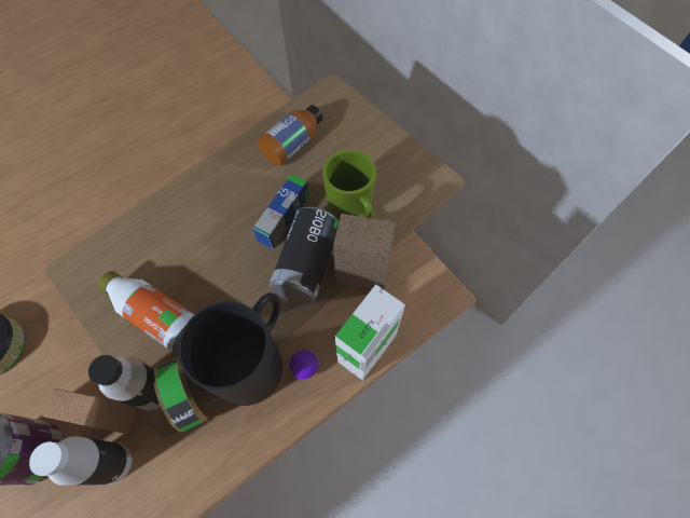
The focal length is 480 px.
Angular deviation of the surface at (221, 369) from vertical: 90 deg
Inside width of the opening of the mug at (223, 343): 9 centimetres
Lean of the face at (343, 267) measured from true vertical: 0 deg
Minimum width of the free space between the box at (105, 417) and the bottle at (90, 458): 1 centimetre
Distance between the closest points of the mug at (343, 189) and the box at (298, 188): 3 centimetres
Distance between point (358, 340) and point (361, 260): 12 centimetres
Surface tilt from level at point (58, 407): 0 deg
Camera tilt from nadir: 25 deg
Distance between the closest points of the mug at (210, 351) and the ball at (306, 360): 1 centimetre
